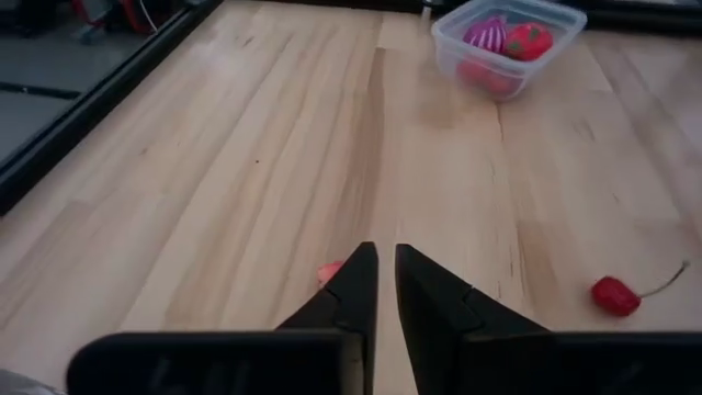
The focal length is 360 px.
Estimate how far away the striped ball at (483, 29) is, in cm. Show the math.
Real span ≈ 4.0 cm
Edges: (471, 26), (504, 36)
Span in pixels = √((504 - 471)² + (36 - 26)²) = 34 px
Depth = focal length × real span / span in pixels = 360 × 4.0 / 34 = 42.4 cm
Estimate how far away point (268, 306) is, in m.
0.223
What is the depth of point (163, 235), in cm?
25.5
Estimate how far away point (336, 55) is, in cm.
43.7
